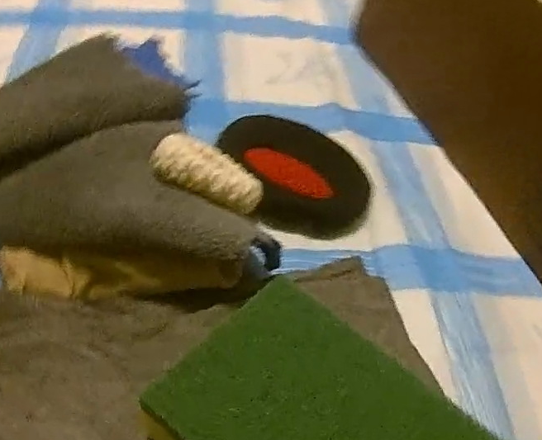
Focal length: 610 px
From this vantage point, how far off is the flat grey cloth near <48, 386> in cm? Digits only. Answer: 21.4
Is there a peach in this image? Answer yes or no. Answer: no
